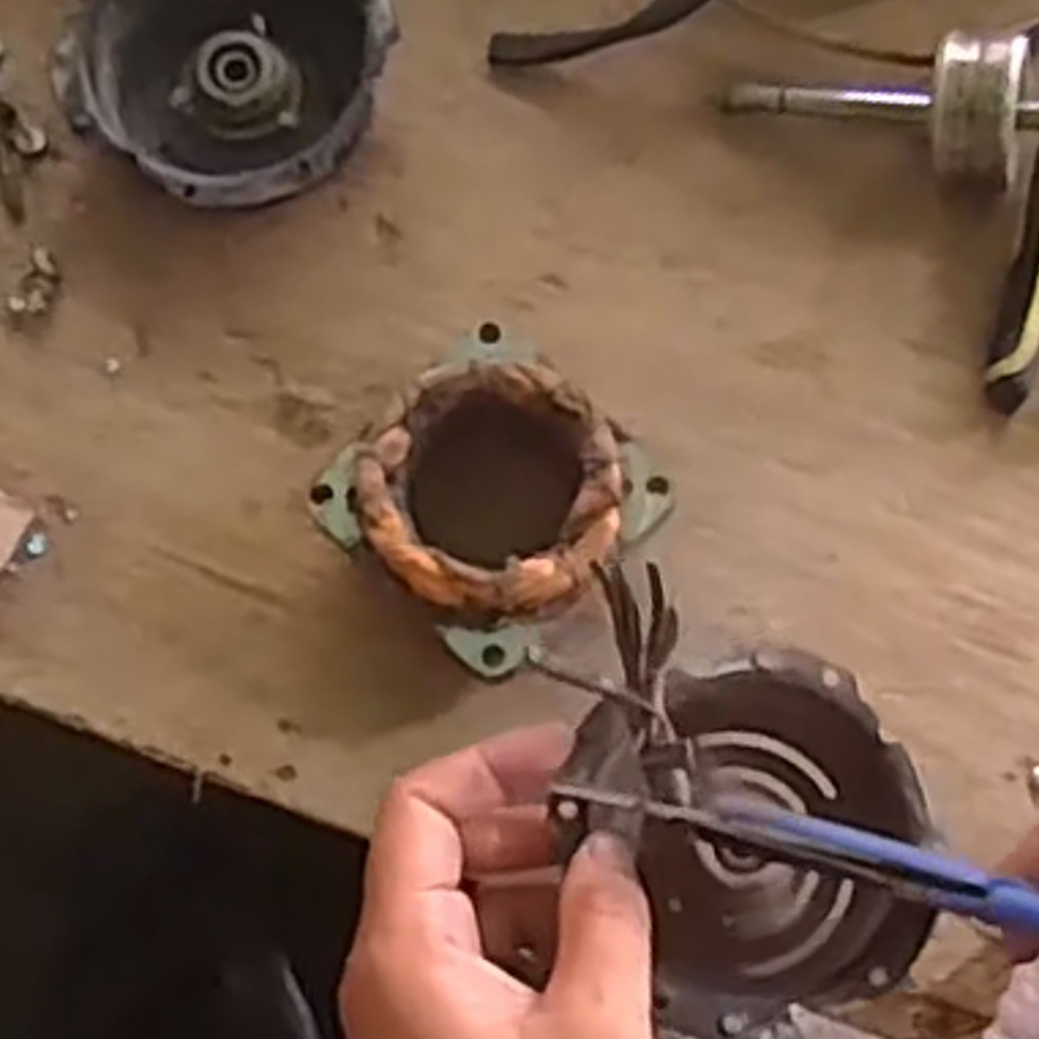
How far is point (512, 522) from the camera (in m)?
0.408
